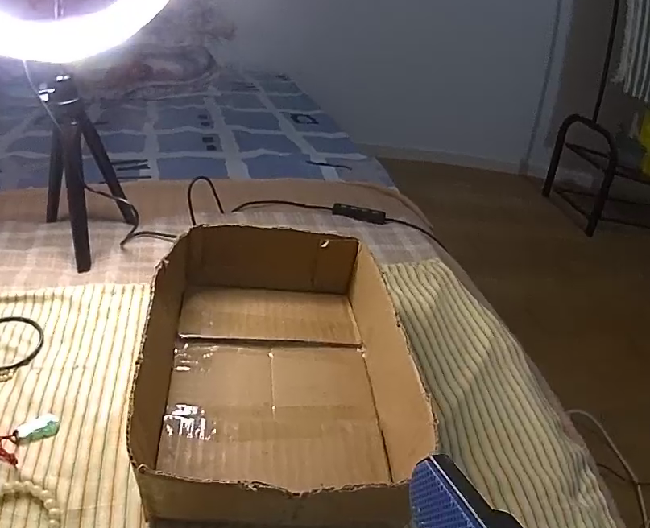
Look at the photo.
greater camera distance (pixel <175, 57>, pixel <466, 332>): pixel <175, 57>
pixel <606, 120> depth from viewpoint: 187cm
pixel <221, 185> distance from pixel <616, 178>: 212cm
more remote of pixel <221, 185> and pixel <616, 178>: pixel <616, 178>
pixel <117, 229> or pixel <313, 346> farther away: pixel <117, 229>
pixel <175, 57>–pixel <606, 120> distance: 179cm
